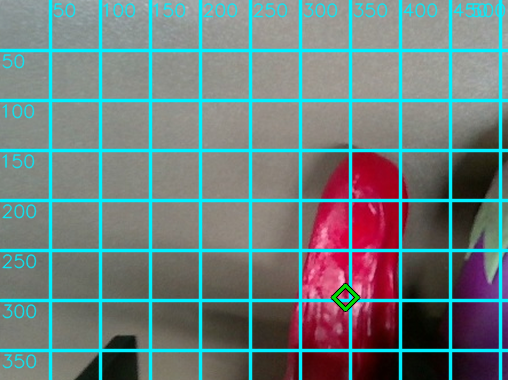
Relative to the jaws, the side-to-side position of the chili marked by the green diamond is 2.6 centimeters to the right.
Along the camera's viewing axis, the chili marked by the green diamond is 13.5 centimeters out.
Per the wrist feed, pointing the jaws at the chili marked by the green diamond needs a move up.
